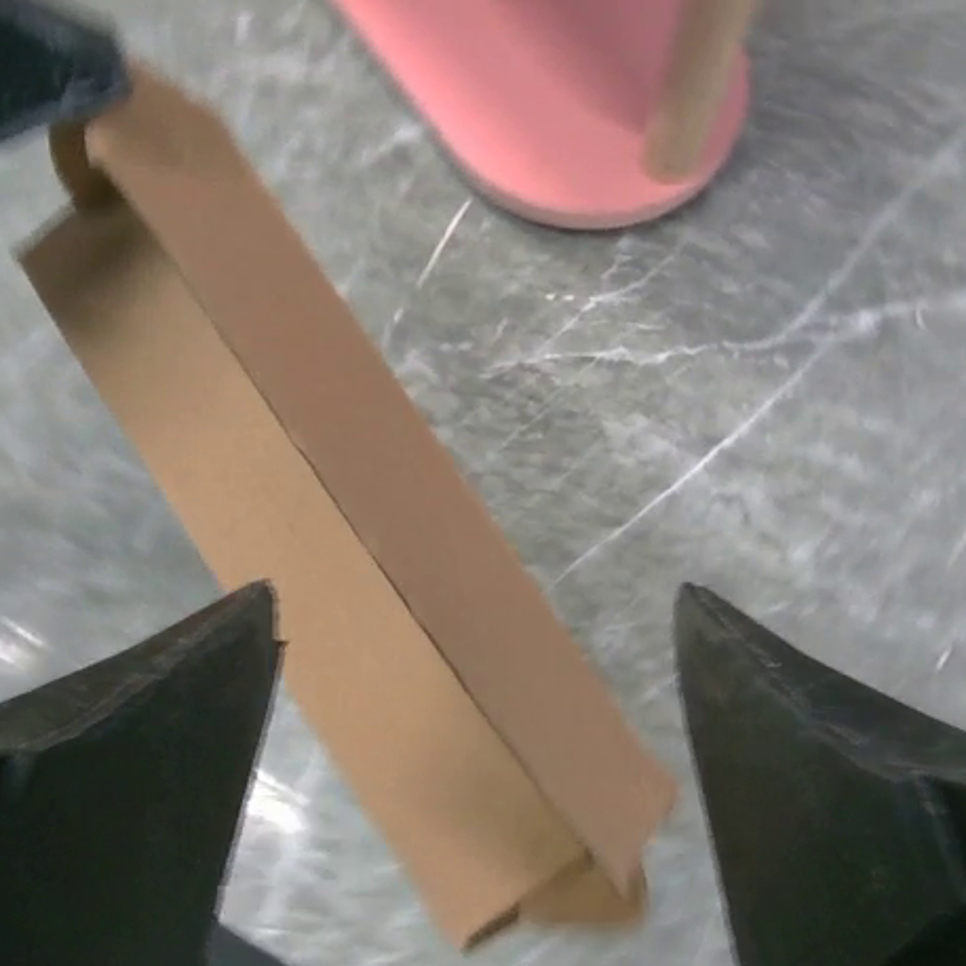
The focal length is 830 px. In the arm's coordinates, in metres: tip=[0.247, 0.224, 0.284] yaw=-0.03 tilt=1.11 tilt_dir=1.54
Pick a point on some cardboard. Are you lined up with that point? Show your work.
Cardboard: pixel (471, 728)
Where the gripper would land, going straight down: (487, 637)
Offset right in the picture: about -0.005 m
Offset up in the picture: about -0.024 m
Picture right, in the arm's axes = (cos(yaw), sin(yaw)) = (cos(-0.03), sin(-0.03)) = (1.000, -0.030)
Picture up, in the arm's axes = (-sin(yaw), cos(yaw)) = (0.030, 1.000)
Move = offset right * picture right + offset up * picture up = -0.005 * (1.000, -0.030) + (-0.024) * (0.030, 1.000) = (-0.006, -0.024) m
Goal = tip + move = (0.247, 0.224) + (-0.006, -0.024) = (0.241, 0.200) m
Distance to move = sqrt((-0.006)^2 + (-0.024)^2) = 0.025 m
Lined up (within 0.02 m)? 0.025 >= 0.02, so no
